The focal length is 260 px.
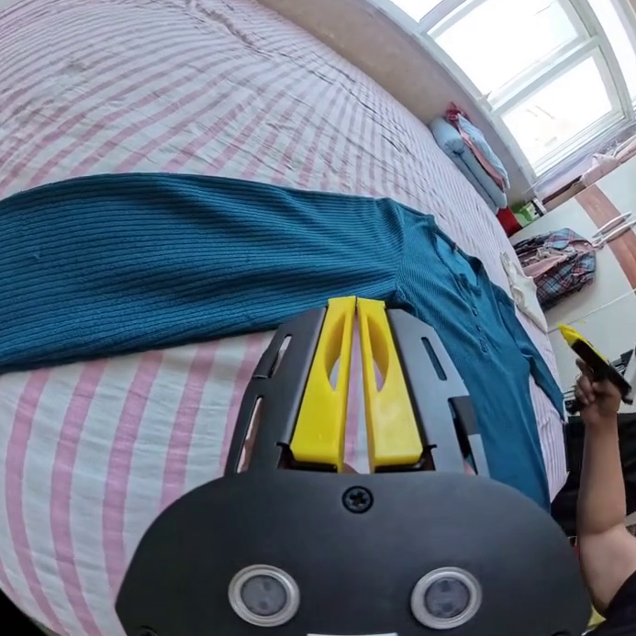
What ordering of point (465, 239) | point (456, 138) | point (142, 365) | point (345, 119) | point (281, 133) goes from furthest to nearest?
1. point (456, 138)
2. point (465, 239)
3. point (345, 119)
4. point (281, 133)
5. point (142, 365)

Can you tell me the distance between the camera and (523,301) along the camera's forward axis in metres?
0.986

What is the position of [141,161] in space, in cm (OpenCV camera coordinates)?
(-23.1, -19.0, 24.9)

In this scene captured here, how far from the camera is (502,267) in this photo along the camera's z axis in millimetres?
1101

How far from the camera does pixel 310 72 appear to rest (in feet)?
2.401

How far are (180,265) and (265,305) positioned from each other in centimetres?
10.3

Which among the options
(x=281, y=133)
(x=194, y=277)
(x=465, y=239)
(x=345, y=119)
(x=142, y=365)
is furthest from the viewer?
(x=465, y=239)

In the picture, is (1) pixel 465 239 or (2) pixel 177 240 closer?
(2) pixel 177 240

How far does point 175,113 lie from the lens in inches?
12.08

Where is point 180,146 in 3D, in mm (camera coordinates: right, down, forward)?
(-206, -239, 293)

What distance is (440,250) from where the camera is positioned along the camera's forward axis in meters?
0.641

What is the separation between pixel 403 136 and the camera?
96.7 centimetres

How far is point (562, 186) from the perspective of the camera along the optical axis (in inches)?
77.26

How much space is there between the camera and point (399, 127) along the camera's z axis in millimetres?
1025

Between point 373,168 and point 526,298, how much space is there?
1072 mm

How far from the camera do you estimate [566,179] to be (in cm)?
190.4

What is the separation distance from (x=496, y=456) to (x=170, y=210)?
2.328 ft

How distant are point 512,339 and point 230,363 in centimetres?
88.2

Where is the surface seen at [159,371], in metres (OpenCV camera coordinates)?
(-0.145, 0.049, 0.210)

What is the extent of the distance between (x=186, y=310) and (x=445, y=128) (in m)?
2.309

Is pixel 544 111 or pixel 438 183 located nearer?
pixel 438 183

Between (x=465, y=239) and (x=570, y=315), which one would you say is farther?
(x=570, y=315)

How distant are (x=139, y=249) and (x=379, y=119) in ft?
3.711
